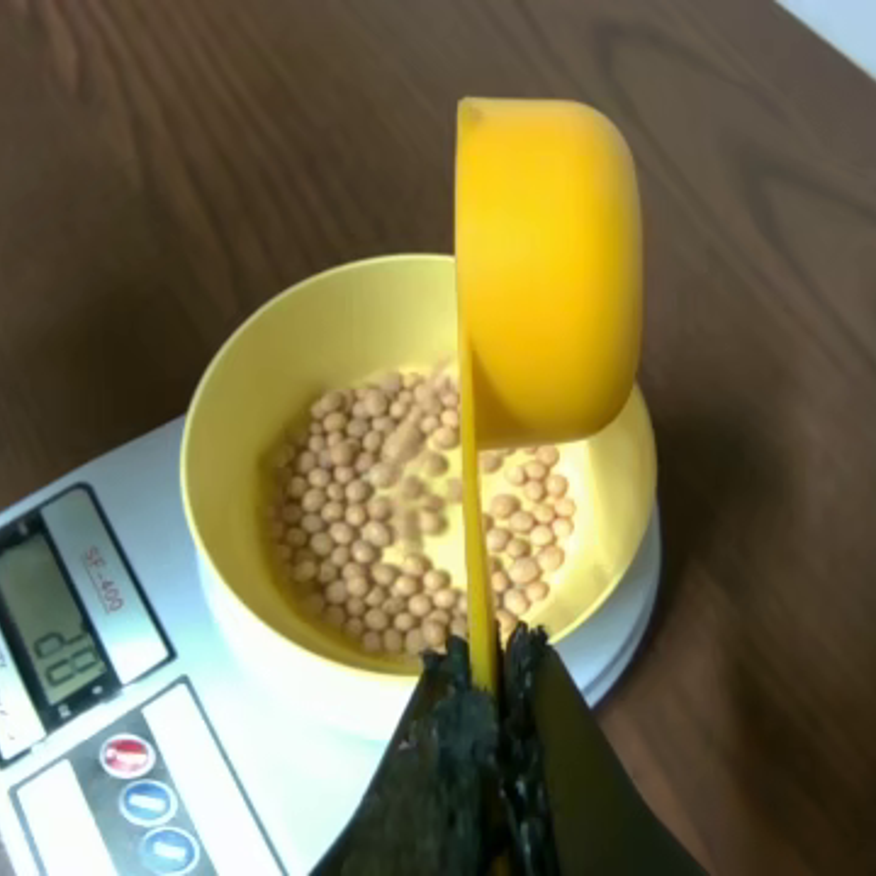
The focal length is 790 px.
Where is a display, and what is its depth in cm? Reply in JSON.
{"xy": [64, 655], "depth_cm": 23.2}
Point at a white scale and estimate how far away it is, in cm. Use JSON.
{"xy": [161, 767], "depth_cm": 21.9}
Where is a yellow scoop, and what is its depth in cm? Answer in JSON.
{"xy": [551, 268], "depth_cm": 12.4}
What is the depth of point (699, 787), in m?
0.246
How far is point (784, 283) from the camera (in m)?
0.343
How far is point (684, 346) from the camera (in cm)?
32.3
